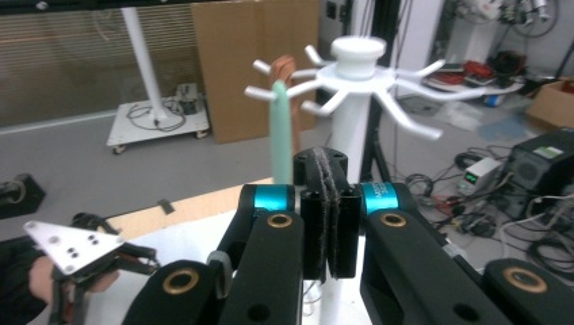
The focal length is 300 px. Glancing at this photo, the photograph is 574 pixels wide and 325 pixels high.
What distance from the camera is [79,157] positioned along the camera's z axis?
197.2 centimetres

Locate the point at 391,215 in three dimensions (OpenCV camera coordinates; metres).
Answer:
(0.025, 0.013, 0.071)

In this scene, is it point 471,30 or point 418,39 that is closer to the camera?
point 418,39

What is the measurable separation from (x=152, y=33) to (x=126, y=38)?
0.710ft

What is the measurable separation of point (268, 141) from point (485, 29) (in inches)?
80.81

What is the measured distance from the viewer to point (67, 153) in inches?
79.37

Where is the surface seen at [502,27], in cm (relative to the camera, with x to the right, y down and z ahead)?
(192.5, -119.8, 260.7)

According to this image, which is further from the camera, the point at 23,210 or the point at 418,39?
the point at 418,39

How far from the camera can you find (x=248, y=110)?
198.0 centimetres

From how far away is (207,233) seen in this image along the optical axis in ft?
1.977

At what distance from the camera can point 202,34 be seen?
163.4cm

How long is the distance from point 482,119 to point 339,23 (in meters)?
1.347

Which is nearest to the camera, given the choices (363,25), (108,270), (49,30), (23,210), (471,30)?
(108,270)

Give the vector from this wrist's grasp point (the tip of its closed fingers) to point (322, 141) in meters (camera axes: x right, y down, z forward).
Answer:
(0.243, -0.150, 1.972)

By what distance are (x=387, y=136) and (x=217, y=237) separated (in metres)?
1.807

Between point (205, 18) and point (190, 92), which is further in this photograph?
point (190, 92)

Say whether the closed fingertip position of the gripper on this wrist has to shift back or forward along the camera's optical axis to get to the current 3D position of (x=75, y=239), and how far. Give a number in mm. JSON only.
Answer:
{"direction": "forward", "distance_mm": 211}

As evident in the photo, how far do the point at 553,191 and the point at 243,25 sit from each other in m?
1.767

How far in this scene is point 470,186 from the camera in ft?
5.016

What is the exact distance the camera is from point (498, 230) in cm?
139.1

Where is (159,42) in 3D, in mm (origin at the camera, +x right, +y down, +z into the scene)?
(-969, -901, 2213)

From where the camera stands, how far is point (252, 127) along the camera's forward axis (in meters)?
2.062

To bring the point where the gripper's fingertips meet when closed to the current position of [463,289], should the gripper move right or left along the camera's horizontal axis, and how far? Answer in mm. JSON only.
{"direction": "right", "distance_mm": 21}

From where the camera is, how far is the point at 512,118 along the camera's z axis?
7.474ft

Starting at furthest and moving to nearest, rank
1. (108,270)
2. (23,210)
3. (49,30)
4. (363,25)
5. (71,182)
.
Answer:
(49,30)
(71,182)
(23,210)
(363,25)
(108,270)

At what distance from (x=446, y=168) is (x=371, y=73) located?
1914 mm

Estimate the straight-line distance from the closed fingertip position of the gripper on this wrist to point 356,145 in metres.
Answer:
0.063
